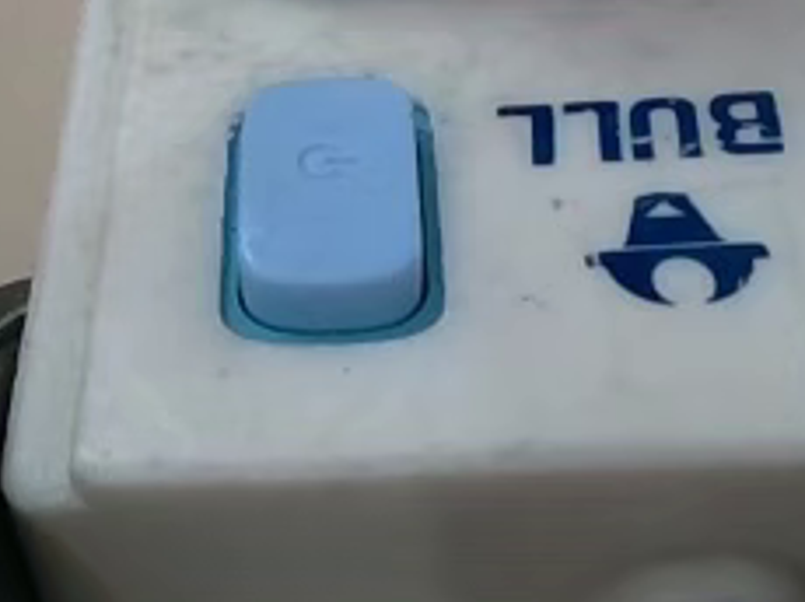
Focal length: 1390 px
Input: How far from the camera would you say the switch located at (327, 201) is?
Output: 79 mm.
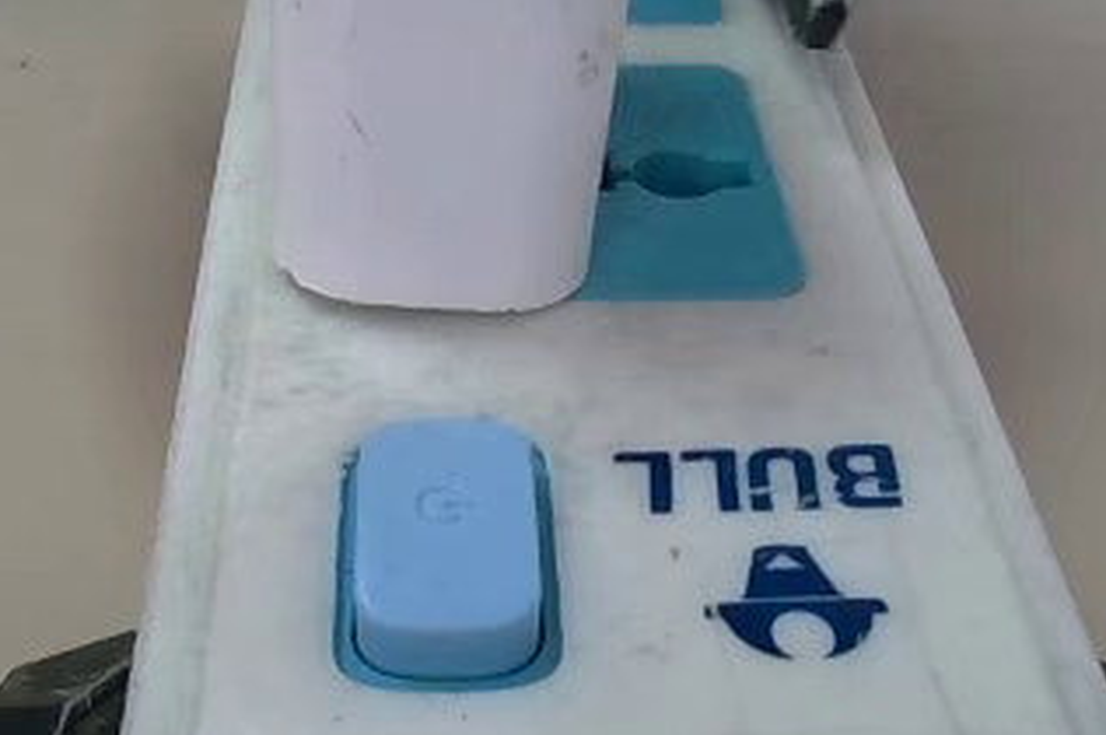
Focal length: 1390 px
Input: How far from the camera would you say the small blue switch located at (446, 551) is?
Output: 78 mm.
